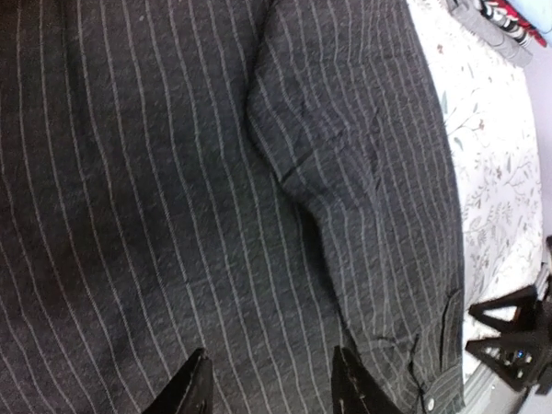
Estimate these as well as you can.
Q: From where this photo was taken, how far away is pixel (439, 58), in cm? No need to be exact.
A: Around 26 cm.
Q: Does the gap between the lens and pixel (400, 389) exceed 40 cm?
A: Nope
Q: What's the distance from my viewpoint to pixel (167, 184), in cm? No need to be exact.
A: The camera is 14 cm from pixel (167, 184).
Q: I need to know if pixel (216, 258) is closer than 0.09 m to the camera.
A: Nope
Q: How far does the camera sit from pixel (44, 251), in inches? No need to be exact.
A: It's 4 in away.
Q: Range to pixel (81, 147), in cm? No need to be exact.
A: 11 cm or so.
